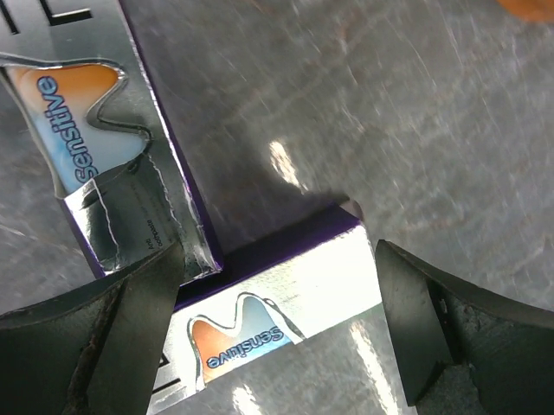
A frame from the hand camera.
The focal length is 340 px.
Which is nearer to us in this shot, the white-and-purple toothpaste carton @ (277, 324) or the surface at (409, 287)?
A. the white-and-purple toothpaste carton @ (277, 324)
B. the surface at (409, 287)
B
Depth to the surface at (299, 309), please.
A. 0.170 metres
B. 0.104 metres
A
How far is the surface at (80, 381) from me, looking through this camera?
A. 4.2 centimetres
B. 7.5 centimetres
B
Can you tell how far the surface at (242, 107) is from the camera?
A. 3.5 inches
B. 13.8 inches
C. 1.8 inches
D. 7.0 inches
D
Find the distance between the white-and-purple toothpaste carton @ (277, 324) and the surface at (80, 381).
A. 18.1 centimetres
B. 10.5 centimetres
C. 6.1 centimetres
B
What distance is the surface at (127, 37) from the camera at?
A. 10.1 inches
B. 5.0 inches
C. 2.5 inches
B
